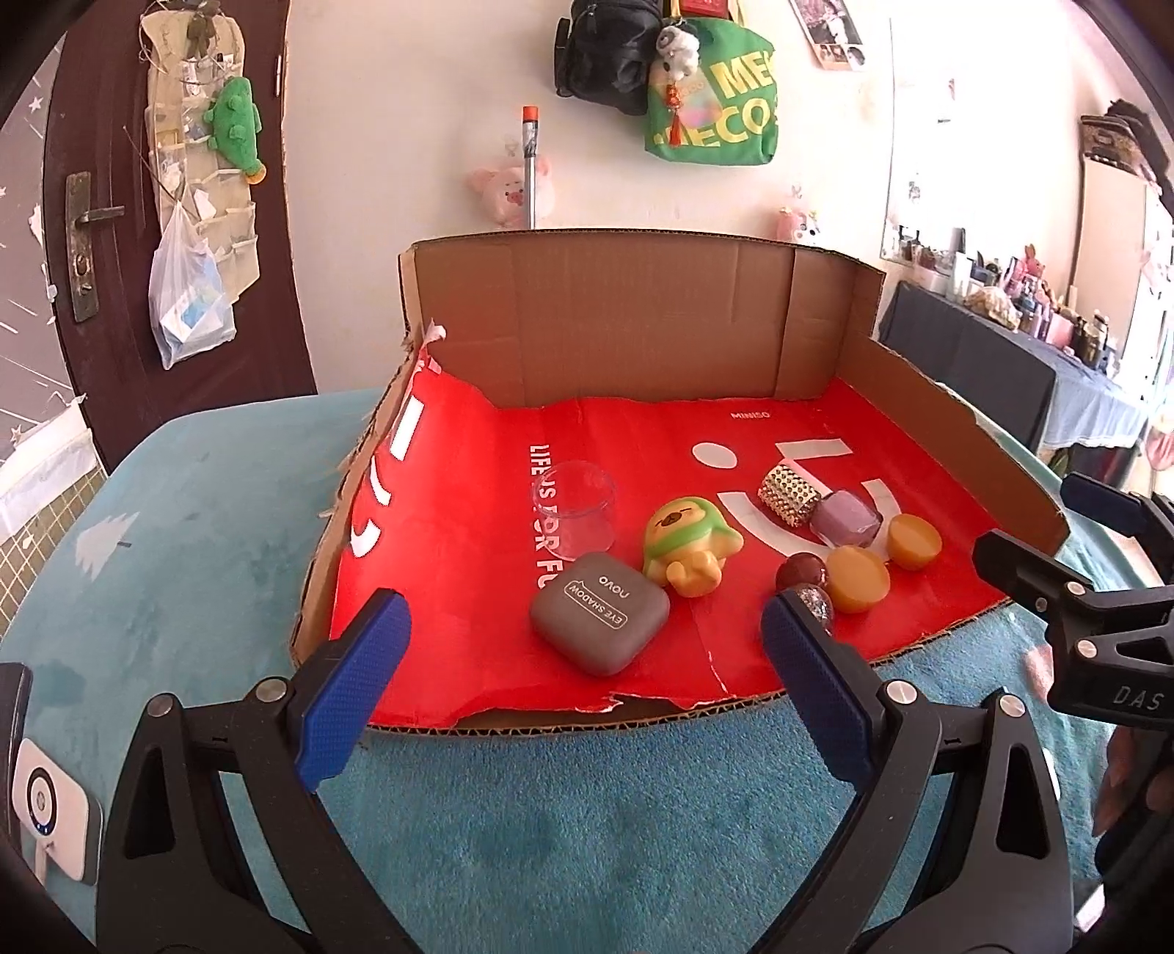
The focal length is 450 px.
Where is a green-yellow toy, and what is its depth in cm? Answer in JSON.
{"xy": [690, 541], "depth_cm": 18.5}
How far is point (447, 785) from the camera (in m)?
0.13
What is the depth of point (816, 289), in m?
0.31
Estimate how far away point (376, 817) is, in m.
0.12
